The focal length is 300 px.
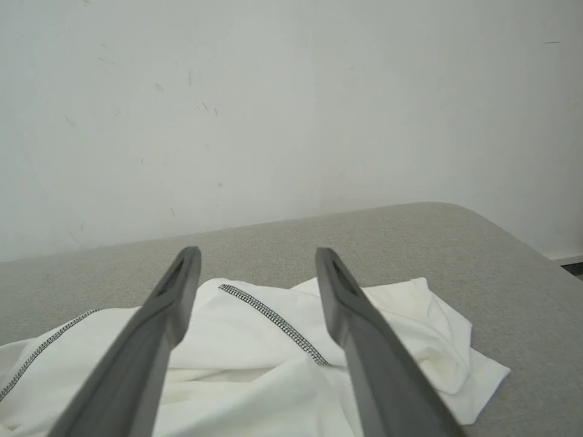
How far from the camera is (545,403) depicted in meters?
0.224

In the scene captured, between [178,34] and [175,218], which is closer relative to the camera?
[178,34]

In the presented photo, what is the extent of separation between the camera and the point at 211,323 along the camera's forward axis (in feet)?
0.853

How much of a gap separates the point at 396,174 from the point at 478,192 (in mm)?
200

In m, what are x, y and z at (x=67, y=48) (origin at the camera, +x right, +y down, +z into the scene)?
(-0.404, -0.309, 0.491)

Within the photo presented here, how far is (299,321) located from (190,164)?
18.48 inches

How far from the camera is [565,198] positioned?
73.7cm

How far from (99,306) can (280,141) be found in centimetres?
43.2

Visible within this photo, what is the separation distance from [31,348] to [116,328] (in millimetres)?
87

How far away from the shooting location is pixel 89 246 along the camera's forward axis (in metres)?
0.692

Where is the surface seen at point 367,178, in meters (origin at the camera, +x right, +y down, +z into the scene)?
(0.162, -0.087, 0.668)

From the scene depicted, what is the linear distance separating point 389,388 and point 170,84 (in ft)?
1.998

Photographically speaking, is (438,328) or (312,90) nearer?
(438,328)

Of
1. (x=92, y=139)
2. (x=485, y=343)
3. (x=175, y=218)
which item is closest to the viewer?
(x=485, y=343)

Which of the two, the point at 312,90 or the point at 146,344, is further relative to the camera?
the point at 312,90

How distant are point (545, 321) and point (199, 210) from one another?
594 mm

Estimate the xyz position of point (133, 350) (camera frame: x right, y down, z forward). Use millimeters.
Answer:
(-36, 30, 65)

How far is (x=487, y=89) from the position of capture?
1.976 ft

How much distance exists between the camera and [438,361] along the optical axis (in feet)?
0.794

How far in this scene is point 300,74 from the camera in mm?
556

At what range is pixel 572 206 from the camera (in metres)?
0.749

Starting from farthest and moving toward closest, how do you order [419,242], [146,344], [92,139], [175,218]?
1. [175,218]
2. [92,139]
3. [419,242]
4. [146,344]

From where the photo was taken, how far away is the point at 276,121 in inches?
23.26
